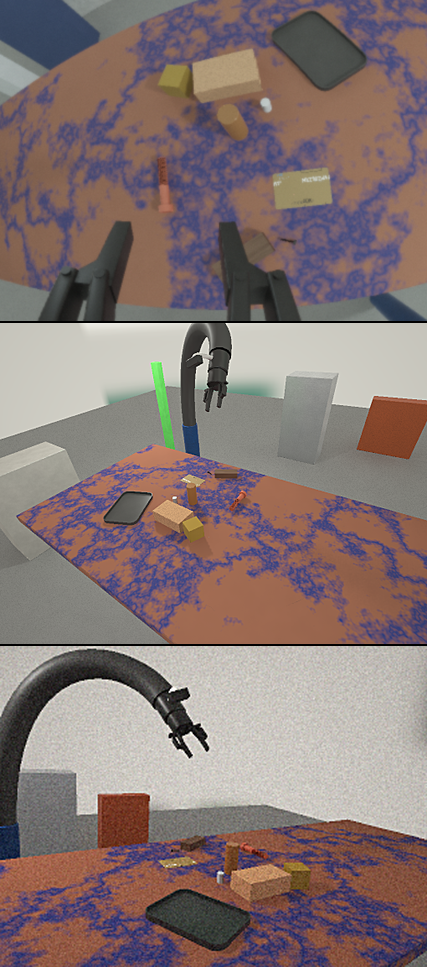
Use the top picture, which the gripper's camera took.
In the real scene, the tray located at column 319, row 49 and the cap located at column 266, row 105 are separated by 15.6 centimetres, point to point.
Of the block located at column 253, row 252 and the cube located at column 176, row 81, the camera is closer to the block.
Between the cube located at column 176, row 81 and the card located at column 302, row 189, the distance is 27.3 centimetres.
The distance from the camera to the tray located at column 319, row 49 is 41.9 centimetres.
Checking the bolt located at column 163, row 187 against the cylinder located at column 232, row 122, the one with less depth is the cylinder.
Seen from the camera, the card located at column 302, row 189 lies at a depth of 37.4 centimetres.
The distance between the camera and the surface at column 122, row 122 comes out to 51.7 centimetres.
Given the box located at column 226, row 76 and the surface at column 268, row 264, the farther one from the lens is the box located at column 226, row 76.
